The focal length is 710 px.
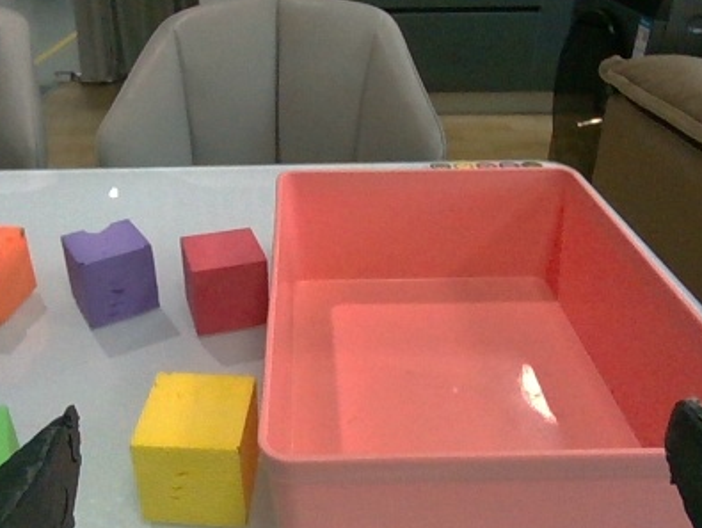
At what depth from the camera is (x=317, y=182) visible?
23.41 inches

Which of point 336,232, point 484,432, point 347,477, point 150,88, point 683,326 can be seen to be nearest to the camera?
point 347,477

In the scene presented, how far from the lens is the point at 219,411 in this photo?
389 mm

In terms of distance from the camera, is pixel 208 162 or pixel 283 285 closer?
pixel 283 285

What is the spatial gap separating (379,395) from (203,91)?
67.7 centimetres

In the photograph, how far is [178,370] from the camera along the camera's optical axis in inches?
20.66

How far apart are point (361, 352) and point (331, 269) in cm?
11.1

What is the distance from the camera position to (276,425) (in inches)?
13.76

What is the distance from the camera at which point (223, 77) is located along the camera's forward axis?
3.406ft

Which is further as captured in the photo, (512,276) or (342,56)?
(342,56)

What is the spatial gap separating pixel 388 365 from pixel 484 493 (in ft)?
0.698

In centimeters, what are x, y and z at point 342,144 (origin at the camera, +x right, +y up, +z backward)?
(-1.5, 17.9, -106.6)

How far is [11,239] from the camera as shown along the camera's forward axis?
0.569 meters

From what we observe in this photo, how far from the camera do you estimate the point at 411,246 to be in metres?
0.628

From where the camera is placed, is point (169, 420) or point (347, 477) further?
point (169, 420)

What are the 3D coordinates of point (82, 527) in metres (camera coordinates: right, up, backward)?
(-0.156, -0.153, -0.396)

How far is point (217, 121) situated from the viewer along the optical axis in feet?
3.456

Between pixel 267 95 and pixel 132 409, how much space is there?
0.680 meters

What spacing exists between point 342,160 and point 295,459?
80.5cm

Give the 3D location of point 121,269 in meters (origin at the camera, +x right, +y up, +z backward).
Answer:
(-0.183, -0.004, -0.551)

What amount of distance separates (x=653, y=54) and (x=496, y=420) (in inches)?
63.03

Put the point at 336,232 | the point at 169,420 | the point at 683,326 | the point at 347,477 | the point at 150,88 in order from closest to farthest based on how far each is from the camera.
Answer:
the point at 347,477 < the point at 169,420 < the point at 683,326 < the point at 336,232 < the point at 150,88

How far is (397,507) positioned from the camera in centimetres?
32.8
